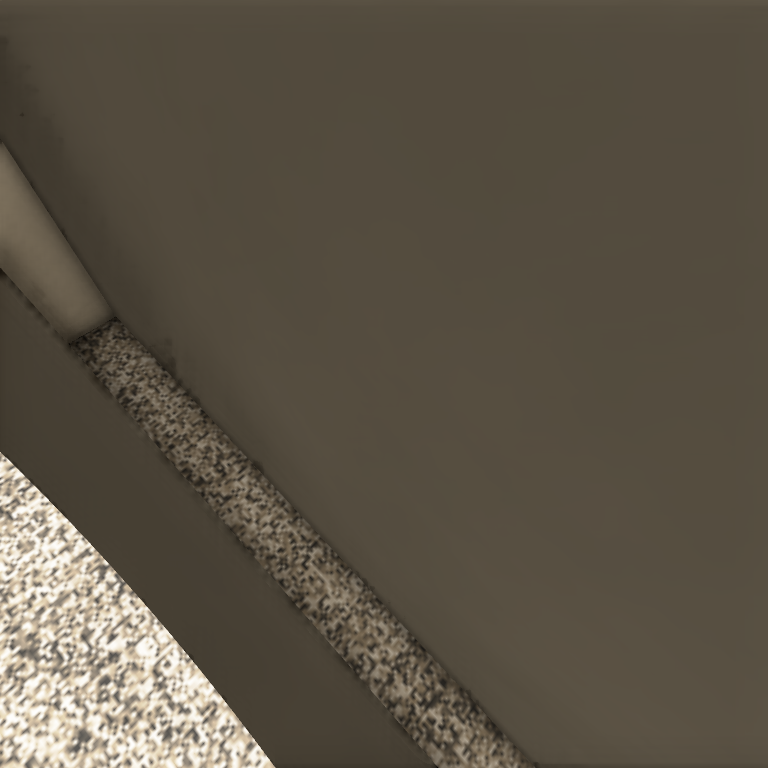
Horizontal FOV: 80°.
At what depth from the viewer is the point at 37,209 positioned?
541mm

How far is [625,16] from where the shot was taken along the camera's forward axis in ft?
0.198

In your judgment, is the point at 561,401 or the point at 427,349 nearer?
the point at 561,401

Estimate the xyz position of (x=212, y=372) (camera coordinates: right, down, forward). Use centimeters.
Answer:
(-16.5, -1.1, 43.8)

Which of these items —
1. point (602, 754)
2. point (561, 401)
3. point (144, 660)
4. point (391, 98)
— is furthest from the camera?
point (144, 660)

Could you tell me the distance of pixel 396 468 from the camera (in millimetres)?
235

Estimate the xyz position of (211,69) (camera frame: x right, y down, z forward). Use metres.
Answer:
(-0.051, -0.092, 0.133)

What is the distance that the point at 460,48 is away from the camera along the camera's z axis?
78 millimetres

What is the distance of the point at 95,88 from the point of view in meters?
0.205

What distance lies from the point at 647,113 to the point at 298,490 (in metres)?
0.497

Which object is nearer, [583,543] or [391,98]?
[391,98]

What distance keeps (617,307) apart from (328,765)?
3.45 inches

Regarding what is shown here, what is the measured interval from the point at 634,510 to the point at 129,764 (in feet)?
2.099

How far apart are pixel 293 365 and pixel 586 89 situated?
20.1 centimetres

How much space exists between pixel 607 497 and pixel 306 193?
124 mm

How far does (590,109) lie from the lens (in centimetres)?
7.0

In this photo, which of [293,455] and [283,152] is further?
[293,455]

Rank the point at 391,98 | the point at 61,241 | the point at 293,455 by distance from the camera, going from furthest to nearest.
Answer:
the point at 61,241 → the point at 293,455 → the point at 391,98

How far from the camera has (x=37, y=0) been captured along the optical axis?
190mm

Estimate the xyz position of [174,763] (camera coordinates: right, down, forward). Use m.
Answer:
(-0.232, 0.421, 0.504)

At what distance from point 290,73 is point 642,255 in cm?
9.2

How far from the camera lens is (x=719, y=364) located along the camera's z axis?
0.080 meters

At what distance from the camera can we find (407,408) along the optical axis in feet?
0.596
